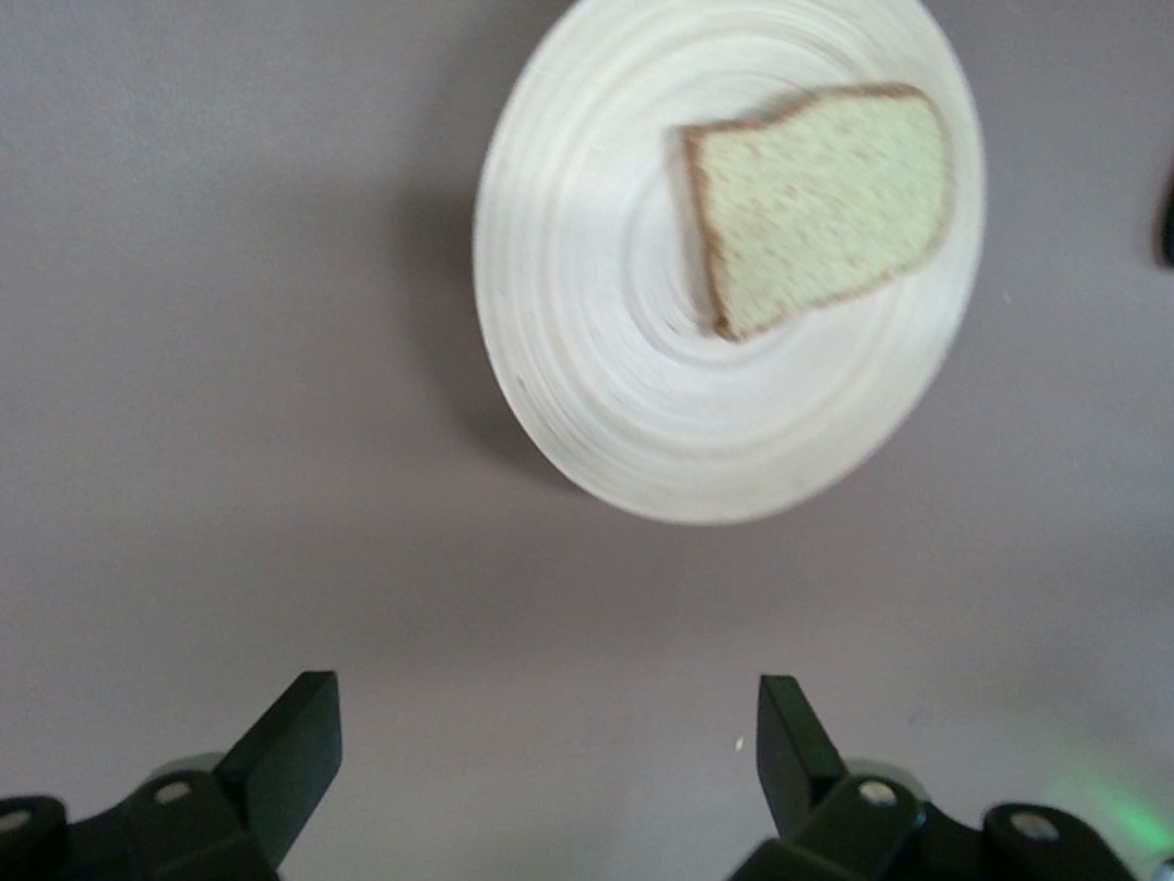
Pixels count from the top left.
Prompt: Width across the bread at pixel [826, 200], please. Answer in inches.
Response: About 5.8 in

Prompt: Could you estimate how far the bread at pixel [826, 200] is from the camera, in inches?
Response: About 15.5 in

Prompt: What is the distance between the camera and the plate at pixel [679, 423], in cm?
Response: About 43.3 cm

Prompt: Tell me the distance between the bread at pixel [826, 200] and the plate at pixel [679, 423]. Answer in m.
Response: About 0.150 m

